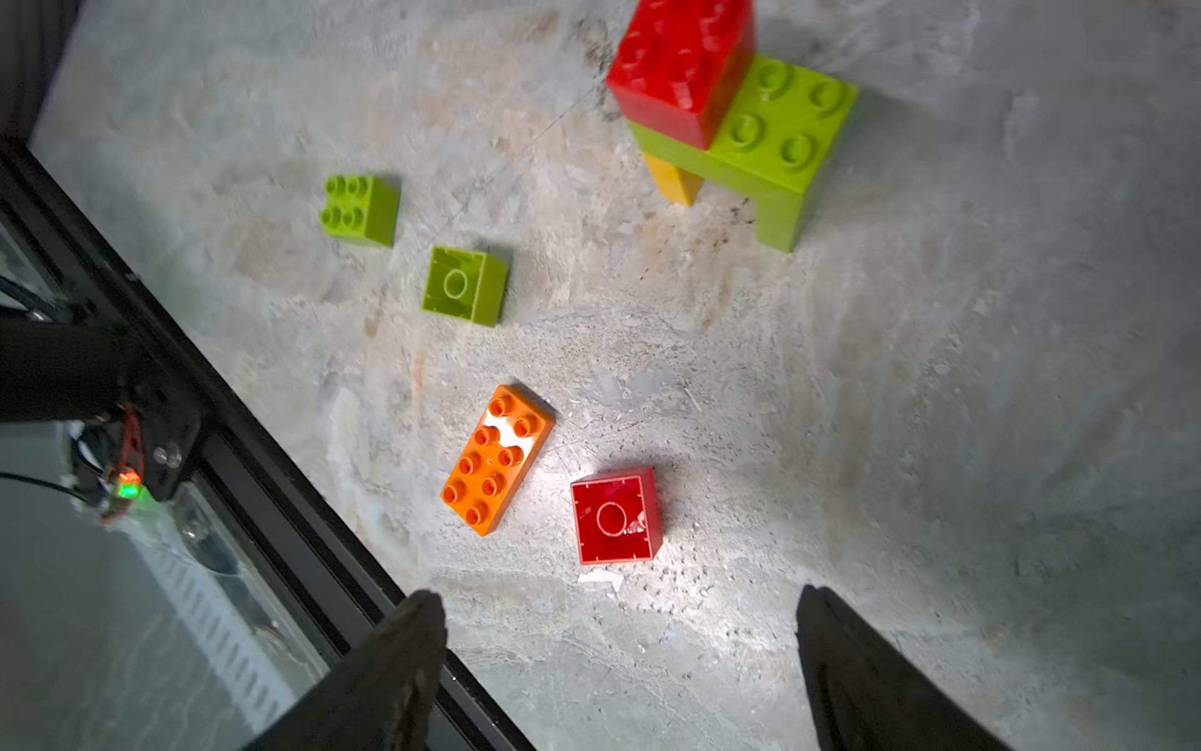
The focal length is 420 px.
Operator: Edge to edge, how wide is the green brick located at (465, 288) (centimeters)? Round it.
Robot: A grasp on the green brick located at (465, 288) requires a jaw opening of about 4 centimeters.
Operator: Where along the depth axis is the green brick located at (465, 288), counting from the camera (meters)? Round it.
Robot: Seen from the camera, the green brick located at (465, 288) lies at a depth of 0.20 meters.
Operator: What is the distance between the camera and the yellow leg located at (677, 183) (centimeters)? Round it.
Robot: The yellow leg located at (677, 183) lies at roughly 17 centimeters from the camera.
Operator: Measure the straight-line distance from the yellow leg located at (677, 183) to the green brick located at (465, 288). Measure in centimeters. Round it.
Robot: The actual distance between the yellow leg located at (677, 183) and the green brick located at (465, 288) is close to 11 centimeters.
